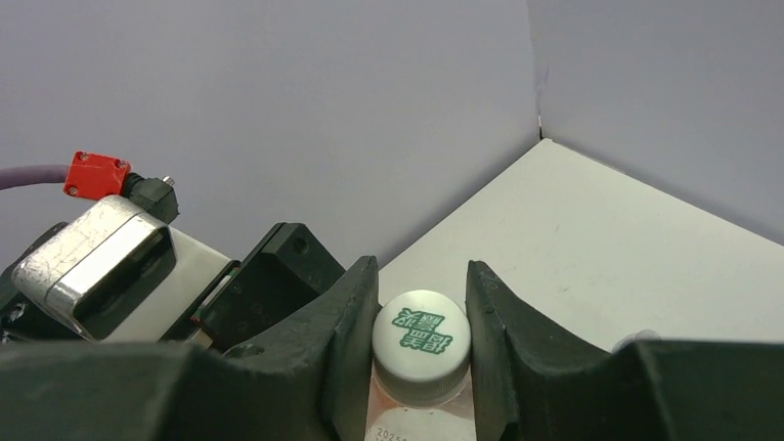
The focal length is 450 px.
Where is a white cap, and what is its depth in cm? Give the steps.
Pixel: (420, 324)
Endpoints: (421, 290), (421, 405)
Apparent size = 405 − 290 = 115 px
True size ≈ 3.2 cm
Distance = focal length × true size ÷ apparent size = 450 × 3.2 ÷ 115 = 12.5 cm
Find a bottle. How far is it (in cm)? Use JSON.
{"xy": [420, 400], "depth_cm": 12.5}
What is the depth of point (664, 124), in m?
0.740
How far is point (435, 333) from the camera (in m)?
0.125
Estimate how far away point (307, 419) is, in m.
0.063
